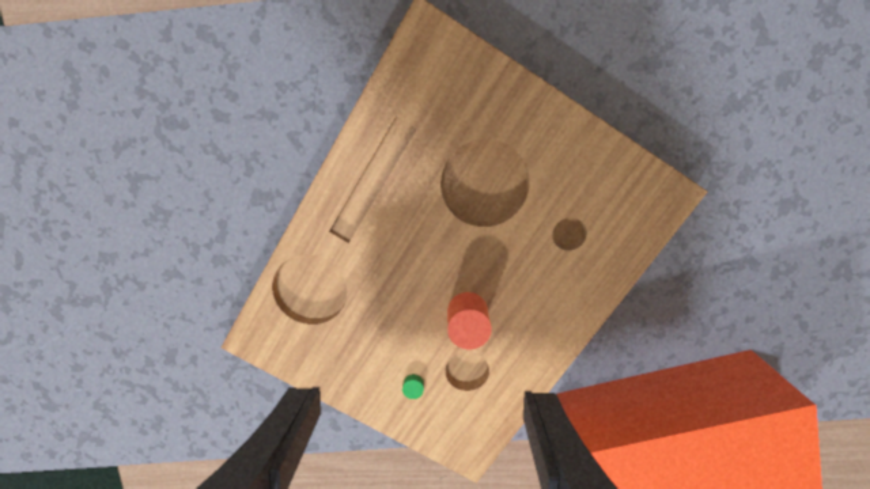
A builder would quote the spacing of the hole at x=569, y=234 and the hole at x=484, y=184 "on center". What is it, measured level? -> 4.6 centimeters
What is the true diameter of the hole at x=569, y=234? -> 1.6 centimeters
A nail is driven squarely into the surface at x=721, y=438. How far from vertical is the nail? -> 0°
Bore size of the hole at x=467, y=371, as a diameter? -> 2.2 centimeters
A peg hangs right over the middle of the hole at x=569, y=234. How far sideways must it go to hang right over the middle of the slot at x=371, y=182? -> 9.3 centimeters
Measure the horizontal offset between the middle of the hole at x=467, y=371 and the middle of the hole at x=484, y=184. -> 9.5 centimeters
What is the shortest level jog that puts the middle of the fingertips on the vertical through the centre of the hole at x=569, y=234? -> 6.6 centimeters
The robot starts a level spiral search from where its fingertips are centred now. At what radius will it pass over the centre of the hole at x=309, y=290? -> 5.9 centimeters
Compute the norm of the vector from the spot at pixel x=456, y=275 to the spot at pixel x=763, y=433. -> 15.0 centimeters
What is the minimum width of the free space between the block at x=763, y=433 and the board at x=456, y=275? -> 1.0 centimeters
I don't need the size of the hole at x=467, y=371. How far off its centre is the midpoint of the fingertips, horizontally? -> 5.7 centimeters
